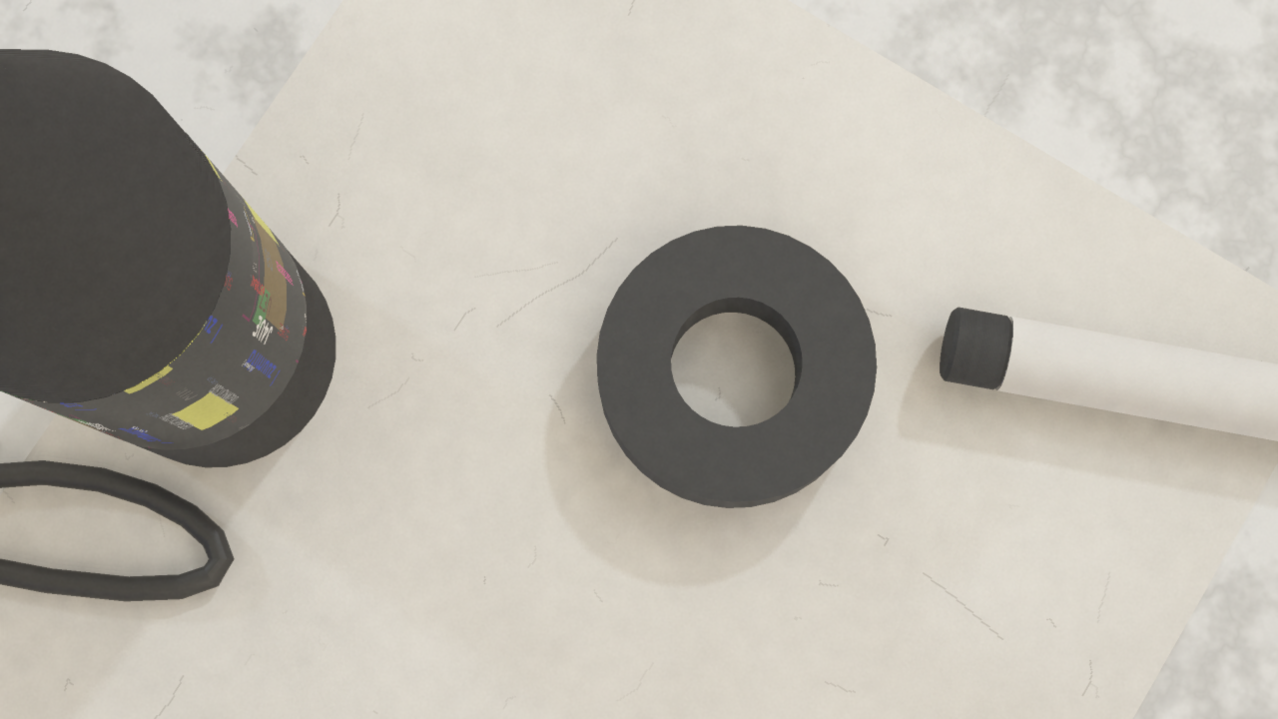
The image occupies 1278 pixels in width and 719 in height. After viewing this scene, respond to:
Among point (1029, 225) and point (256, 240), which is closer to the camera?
point (256, 240)

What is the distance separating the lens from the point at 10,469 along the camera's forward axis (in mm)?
420

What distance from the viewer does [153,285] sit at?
287mm

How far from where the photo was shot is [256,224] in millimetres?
350

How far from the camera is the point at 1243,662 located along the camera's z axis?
41.9 centimetres

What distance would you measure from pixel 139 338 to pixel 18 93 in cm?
5.4

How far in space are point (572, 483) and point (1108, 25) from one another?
186 mm

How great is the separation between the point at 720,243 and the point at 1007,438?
8.9cm

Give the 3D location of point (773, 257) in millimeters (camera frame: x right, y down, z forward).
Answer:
(33, -25, 416)

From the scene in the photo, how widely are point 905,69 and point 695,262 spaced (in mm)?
82

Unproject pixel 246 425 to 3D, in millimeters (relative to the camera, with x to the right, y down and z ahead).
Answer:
(-90, 15, 387)

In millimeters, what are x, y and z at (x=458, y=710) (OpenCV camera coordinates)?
(-44, 86, 416)

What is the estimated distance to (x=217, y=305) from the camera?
0.32 meters

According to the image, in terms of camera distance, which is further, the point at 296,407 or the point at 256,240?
the point at 296,407

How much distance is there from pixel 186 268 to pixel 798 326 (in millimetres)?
168

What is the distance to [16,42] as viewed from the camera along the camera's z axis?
445 millimetres

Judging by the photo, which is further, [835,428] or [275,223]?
[275,223]

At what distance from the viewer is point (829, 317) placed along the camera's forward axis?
1.357 ft

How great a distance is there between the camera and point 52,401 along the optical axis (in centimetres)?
31.2

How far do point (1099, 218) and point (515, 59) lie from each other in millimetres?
157

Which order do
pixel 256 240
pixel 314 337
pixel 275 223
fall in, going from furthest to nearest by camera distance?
pixel 275 223 → pixel 314 337 → pixel 256 240

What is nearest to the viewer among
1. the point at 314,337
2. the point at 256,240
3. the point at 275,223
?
the point at 256,240

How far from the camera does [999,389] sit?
1.378 ft
